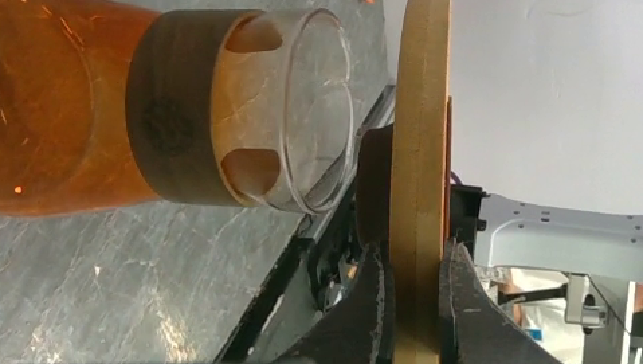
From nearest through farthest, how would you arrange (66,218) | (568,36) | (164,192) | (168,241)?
(164,192)
(66,218)
(168,241)
(568,36)

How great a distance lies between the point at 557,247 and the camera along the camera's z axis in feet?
1.741

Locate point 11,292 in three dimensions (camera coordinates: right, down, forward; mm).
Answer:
(-122, 44, 257)

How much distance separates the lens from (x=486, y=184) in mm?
909

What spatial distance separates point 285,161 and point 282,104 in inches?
0.71

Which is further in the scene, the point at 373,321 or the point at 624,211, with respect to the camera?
the point at 624,211

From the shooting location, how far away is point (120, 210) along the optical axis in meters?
0.314

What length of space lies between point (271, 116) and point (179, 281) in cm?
21.1

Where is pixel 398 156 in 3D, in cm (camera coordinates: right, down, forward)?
(1.7, -0.6, 12.5)

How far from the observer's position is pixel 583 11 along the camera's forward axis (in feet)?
2.363

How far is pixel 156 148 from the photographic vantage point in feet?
0.635

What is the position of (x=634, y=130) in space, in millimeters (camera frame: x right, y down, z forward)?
(453, -75, 779)

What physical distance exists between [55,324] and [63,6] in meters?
0.141

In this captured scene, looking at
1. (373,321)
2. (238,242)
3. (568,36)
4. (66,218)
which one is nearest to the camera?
(373,321)

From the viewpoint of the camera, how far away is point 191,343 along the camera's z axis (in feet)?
1.250

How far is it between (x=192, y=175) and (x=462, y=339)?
0.429 ft

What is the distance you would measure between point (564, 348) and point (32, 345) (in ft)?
3.957

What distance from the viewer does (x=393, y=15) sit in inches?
31.15

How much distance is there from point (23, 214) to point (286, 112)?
0.412 feet

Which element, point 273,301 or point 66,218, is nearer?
point 66,218

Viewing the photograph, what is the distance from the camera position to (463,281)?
10.6 cm

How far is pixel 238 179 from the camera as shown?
0.632 ft

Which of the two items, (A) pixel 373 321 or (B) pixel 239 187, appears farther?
(B) pixel 239 187
